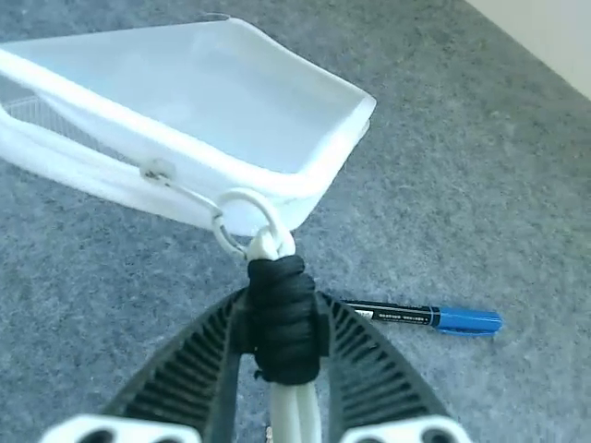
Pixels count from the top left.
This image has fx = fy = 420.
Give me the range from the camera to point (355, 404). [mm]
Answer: 84 millimetres
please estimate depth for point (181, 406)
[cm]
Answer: 8.3 centimetres
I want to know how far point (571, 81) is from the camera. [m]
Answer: 0.382 metres
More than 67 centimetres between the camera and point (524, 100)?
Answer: nope
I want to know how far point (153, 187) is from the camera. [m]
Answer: 0.149 metres
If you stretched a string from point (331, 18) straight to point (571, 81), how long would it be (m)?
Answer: 0.227 metres
